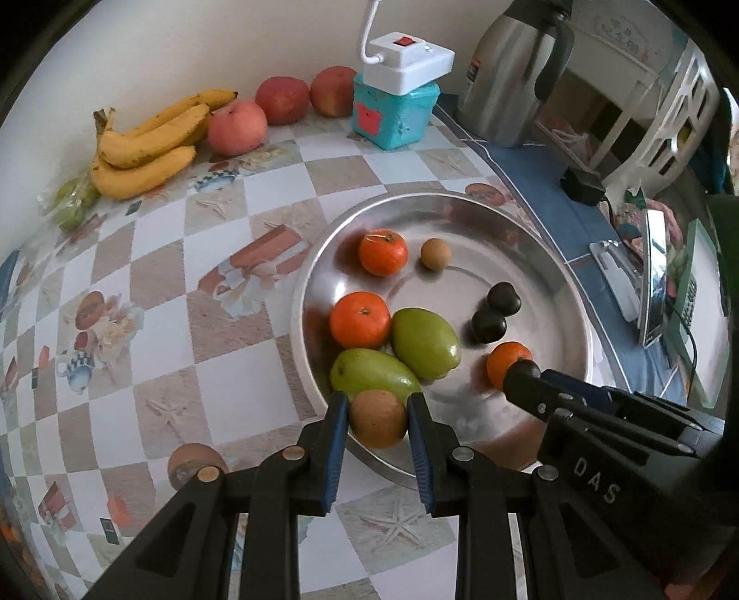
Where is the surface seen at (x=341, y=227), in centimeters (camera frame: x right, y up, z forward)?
(-2.3, 6.9, 19.3)

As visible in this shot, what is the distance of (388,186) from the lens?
0.834ft

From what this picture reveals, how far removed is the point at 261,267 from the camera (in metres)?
0.207

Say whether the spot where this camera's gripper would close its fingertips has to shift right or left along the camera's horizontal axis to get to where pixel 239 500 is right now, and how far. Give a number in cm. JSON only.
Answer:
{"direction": "left", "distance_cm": 3.8}

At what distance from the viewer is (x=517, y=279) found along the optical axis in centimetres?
23.0

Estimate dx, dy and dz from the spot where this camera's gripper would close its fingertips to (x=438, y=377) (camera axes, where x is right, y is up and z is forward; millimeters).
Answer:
(40, 2, 41)

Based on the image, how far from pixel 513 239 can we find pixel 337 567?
0.294 meters

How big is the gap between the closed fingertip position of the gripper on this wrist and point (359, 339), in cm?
4.8

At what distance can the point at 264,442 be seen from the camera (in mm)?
163

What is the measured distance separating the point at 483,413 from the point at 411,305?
9.6cm

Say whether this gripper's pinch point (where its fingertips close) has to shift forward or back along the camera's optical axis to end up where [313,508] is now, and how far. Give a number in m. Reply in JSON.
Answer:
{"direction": "back", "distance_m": 0.065}

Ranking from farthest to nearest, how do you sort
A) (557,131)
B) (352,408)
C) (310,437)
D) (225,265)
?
(557,131) → (225,265) → (352,408) → (310,437)

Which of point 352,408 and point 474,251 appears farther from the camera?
point 474,251

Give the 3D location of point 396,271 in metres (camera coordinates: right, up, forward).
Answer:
(0.016, 0.039, 0.205)

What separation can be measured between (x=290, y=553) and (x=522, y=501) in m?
0.062

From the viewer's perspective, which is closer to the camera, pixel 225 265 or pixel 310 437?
pixel 310 437

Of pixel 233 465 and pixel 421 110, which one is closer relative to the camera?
pixel 233 465

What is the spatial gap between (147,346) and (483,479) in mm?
239

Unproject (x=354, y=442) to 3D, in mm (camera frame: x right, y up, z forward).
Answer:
(-11, -62, 140)

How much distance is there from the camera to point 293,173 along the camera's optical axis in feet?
0.816

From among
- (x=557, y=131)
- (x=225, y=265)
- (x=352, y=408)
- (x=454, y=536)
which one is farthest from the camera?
(x=557, y=131)

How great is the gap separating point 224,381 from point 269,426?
0.045 m

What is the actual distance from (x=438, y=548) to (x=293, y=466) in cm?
15.1

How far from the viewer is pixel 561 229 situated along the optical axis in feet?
0.901

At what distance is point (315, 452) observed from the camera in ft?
0.260

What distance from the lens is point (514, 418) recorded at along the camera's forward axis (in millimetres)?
186

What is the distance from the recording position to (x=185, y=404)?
0.536 feet
